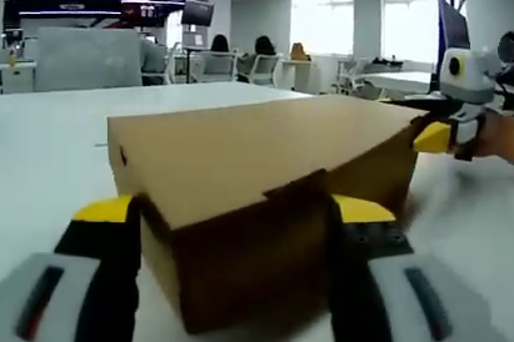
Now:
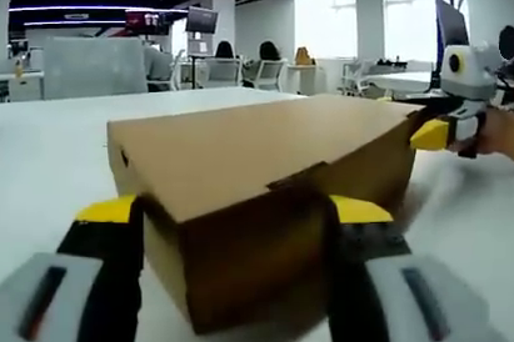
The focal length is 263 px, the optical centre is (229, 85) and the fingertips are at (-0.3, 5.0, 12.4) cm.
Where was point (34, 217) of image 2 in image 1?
[28, 215]
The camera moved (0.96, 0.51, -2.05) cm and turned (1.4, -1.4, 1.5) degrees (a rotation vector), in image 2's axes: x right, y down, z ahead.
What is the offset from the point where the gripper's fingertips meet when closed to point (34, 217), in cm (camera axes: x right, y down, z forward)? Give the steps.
Match in image 1: (28, 215)
Lens distortion: too large to triangulate
Depth by eye ≈ 17.8 cm
Right of the camera ≈ -18.9 cm
Down from the camera ≈ 12.8 cm
Offset = (right, down, depth) - fingertips = (-18.9, 12.8, 17.8) - (-0.3, 5.0, 12.4) = (-18.6, 7.8, 5.4) cm
If I closed now, would that point be between the fingertips? no
